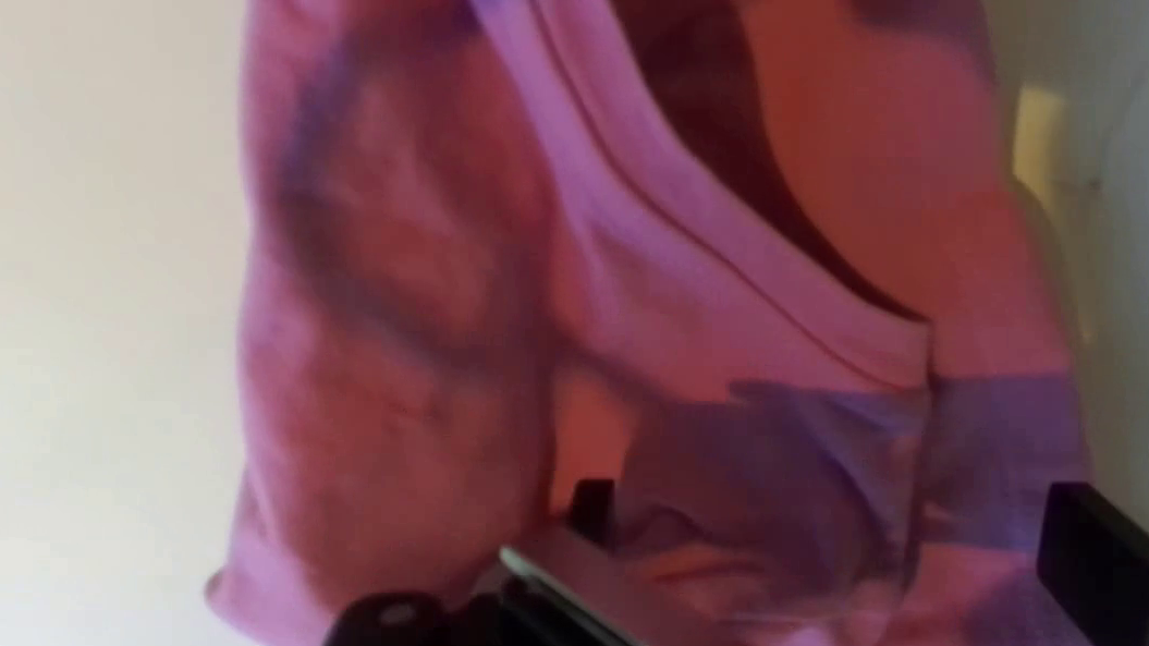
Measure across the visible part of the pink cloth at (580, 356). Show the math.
Real span ≈ 15.5 cm
Edge pixels: (240, 364), (1065, 346)
Apparent span = √((1065 - 240)² + (364 - 346)²) = 825 px
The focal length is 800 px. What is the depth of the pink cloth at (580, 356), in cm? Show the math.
Distance = focal length × real span / apparent span = 800 × 15.5 / 825 = 15.0 cm
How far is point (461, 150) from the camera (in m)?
0.148
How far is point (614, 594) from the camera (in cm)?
10.4
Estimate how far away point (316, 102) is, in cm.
14.1
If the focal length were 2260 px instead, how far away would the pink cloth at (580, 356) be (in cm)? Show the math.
Distance = focal length × real span / apparent span = 2260 × 15.5 / 825 = 42.5 cm
